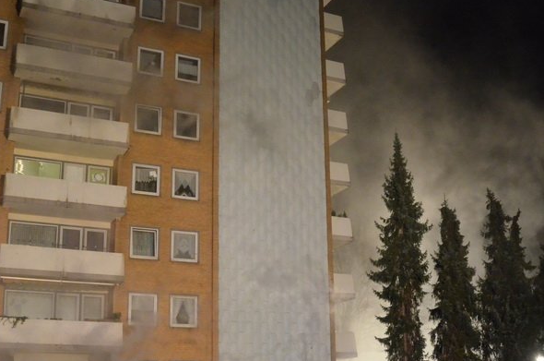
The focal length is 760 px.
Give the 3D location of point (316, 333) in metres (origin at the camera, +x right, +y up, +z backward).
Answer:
(2.59, -8.87, -43.80)

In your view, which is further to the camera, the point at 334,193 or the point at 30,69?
the point at 334,193

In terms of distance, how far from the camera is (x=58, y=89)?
4400 centimetres

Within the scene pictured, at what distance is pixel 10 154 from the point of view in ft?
135

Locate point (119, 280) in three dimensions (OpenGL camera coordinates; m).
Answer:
(-8.03, -5.25, -40.31)

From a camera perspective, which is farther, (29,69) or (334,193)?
(334,193)

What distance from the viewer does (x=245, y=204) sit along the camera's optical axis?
44.7 m

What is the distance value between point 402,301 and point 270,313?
17.7 meters

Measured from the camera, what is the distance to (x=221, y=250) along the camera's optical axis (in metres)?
43.4

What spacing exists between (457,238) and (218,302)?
2147 centimetres

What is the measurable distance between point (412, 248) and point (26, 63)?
31.0 m

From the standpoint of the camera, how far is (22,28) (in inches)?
1716

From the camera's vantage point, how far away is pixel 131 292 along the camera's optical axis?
41.2 metres

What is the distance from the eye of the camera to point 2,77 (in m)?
42.2

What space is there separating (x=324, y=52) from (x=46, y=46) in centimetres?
1737

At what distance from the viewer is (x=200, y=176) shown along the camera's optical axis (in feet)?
146

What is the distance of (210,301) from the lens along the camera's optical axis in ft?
139

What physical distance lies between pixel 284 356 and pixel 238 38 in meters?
19.4

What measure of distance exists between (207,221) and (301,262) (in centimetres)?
600

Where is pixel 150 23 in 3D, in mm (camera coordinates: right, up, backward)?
(-7208, 9302, -46655)
